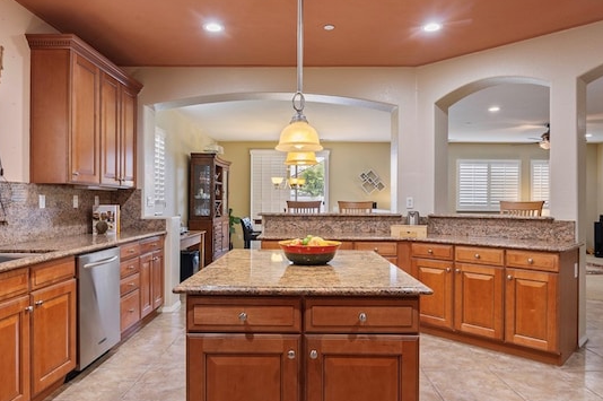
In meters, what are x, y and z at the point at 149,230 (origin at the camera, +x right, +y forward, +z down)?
(-1.59, 4.20, 0.32)

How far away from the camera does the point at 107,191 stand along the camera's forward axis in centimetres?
420

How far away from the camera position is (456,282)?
3.46 m

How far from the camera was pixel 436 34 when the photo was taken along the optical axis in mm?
3413

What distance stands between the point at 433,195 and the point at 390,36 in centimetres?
162

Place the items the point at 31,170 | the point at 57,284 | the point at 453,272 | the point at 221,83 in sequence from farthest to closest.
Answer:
the point at 221,83
the point at 453,272
the point at 31,170
the point at 57,284

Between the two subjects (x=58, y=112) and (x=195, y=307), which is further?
(x=58, y=112)

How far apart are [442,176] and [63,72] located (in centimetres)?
350

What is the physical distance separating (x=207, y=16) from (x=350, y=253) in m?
2.07

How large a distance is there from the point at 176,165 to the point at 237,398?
5.12m

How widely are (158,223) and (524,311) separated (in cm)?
347

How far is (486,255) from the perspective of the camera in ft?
10.8

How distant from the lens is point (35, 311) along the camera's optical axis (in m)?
2.26

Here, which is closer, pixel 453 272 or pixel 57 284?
pixel 57 284

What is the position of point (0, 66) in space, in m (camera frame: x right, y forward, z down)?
(-1.98, 2.66, -0.88)

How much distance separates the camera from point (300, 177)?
917 cm

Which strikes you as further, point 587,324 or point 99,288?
point 587,324

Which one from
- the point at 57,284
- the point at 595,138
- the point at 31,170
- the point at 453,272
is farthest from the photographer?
the point at 595,138

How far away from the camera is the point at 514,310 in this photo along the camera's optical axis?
315 centimetres

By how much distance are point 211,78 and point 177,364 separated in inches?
110

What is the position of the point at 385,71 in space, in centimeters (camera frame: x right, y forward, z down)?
(88, 425, -134)

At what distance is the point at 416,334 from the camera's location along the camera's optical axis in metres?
1.63

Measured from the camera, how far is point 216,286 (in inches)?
63.9
